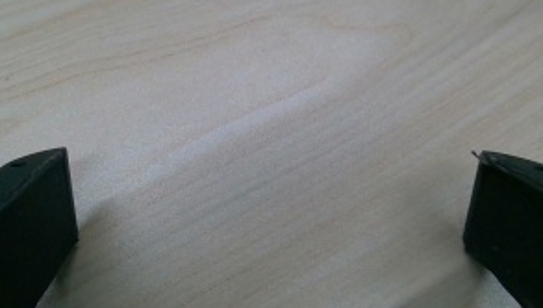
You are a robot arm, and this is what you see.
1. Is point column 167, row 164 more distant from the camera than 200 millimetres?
No
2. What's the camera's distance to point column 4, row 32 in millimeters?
Depth: 122 millimetres.
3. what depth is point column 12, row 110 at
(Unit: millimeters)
I'd estimate 111 millimetres.
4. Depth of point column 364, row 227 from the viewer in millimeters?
Estimated at 108 millimetres.
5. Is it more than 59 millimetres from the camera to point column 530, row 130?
Yes
